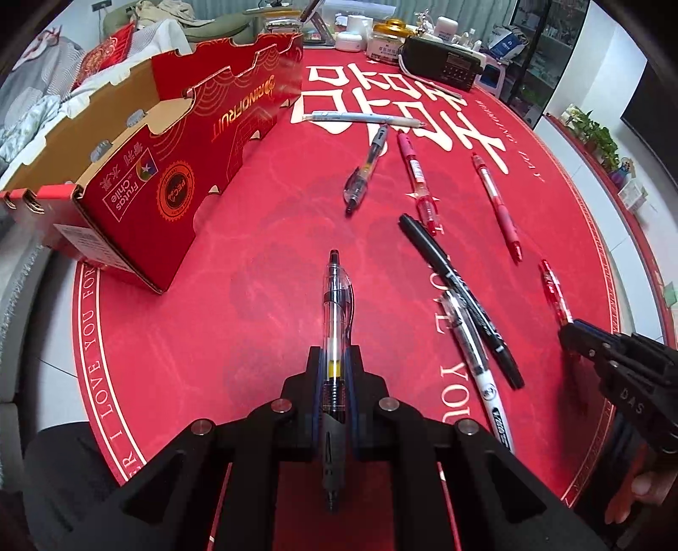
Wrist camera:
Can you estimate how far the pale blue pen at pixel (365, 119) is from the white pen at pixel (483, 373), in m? About 0.257 m.
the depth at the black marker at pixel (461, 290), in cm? About 14.6 cm.
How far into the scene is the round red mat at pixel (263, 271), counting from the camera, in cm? About 14.9 cm.
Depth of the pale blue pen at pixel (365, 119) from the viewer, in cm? About 23.3 cm.
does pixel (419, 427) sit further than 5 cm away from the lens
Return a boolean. True
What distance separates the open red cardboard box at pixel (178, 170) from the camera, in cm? About 11.5 cm.
